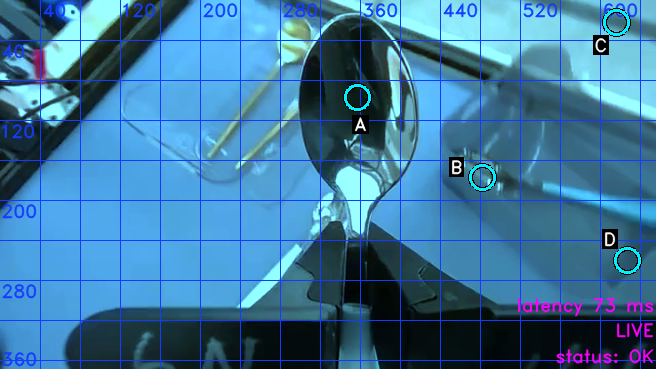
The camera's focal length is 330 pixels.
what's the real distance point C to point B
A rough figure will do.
Roughly 1487 mm.
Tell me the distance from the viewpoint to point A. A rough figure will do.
Roughly 101 mm.
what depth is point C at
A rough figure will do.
Roughly 1262 mm.
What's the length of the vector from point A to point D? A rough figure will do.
Roughly 319 mm.
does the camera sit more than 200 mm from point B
Yes.
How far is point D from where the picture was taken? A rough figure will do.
Roughly 280 mm.
